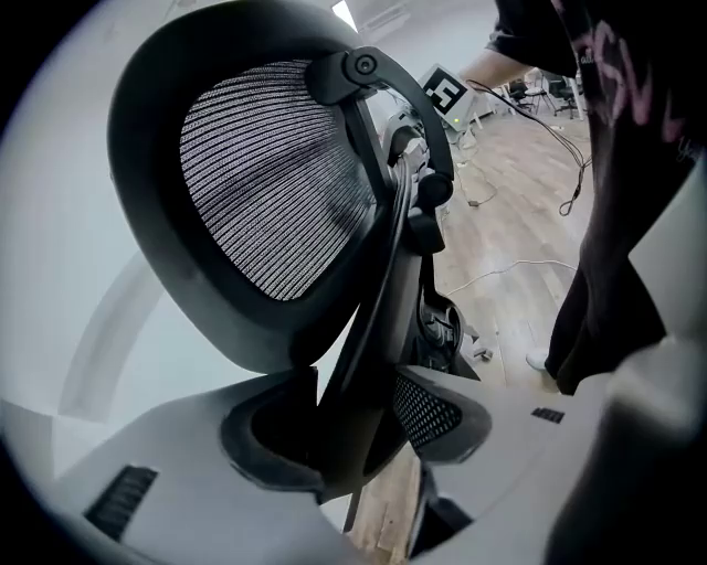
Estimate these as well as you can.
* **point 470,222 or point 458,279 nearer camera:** point 458,279
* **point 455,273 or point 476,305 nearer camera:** point 476,305
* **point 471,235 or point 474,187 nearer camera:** point 471,235
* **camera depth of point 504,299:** 81cm
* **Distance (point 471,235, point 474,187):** 80cm
